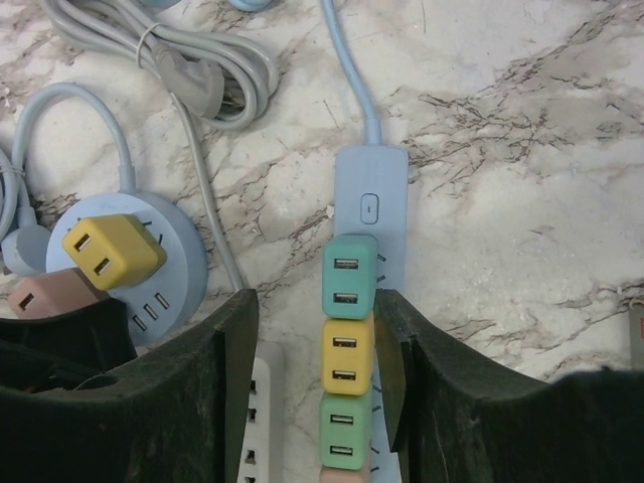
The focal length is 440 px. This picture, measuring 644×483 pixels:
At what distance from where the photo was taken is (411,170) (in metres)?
0.284

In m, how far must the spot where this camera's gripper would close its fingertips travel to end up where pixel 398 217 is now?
0.126

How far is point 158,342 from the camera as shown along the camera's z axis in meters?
0.318

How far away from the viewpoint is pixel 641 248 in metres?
0.262

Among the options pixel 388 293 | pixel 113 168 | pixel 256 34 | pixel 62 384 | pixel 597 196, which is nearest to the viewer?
pixel 388 293

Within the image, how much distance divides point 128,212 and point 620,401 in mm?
302

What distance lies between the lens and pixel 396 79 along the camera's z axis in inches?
11.05

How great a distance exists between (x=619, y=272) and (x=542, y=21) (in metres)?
0.162

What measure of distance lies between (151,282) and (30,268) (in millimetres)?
92

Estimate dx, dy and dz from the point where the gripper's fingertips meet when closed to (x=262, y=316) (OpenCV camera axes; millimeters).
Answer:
(-41, 34, 165)

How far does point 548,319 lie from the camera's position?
0.276 m

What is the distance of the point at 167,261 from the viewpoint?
292mm

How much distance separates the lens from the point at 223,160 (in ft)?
1.011

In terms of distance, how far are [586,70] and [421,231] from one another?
0.139 meters

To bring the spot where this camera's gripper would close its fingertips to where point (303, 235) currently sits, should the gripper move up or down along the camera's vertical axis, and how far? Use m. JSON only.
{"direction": "up", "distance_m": 0.023}

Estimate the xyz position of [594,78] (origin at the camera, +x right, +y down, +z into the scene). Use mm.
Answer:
(166, -99, 258)

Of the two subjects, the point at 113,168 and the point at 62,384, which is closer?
the point at 62,384

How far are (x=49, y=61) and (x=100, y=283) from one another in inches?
7.42

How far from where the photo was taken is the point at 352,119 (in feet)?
0.947

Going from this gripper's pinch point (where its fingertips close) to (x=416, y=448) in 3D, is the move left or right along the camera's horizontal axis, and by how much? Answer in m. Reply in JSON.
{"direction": "right", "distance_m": 0.020}

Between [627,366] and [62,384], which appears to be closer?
[62,384]

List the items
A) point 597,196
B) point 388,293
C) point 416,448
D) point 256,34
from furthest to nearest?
point 256,34 > point 597,196 > point 388,293 > point 416,448

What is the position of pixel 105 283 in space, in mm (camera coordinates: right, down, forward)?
(-123, 24, 251)

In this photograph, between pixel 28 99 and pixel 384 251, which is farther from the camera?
pixel 28 99

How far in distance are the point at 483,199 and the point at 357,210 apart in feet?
0.274

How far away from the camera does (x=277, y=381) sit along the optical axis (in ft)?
0.984

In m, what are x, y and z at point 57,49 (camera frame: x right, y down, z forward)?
(-0.194, -0.141, 0.325)
